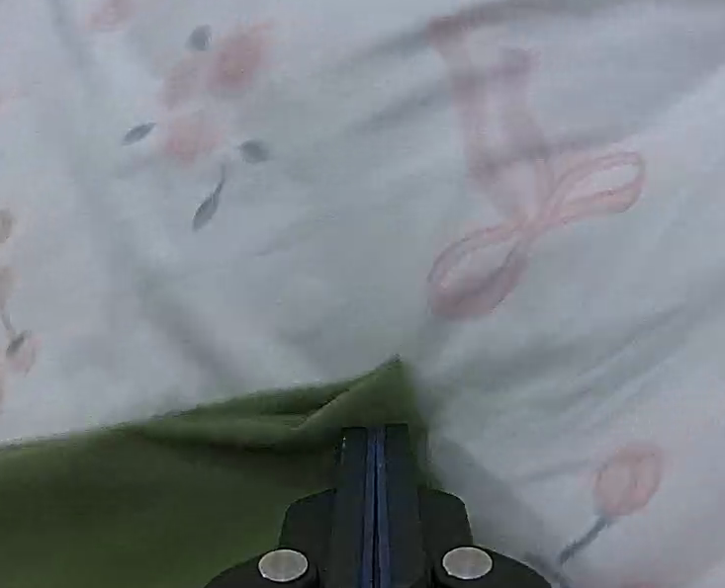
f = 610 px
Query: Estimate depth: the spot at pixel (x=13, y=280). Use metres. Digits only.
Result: 0.153
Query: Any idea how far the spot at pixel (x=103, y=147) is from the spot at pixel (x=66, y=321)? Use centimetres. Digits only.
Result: 4.8
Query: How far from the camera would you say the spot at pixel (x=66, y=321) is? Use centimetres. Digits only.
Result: 14.1
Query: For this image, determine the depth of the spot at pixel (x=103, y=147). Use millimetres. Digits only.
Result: 151
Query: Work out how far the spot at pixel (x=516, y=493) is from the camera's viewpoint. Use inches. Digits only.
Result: 3.8
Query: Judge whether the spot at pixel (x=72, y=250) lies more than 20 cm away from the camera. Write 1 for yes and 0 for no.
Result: 0
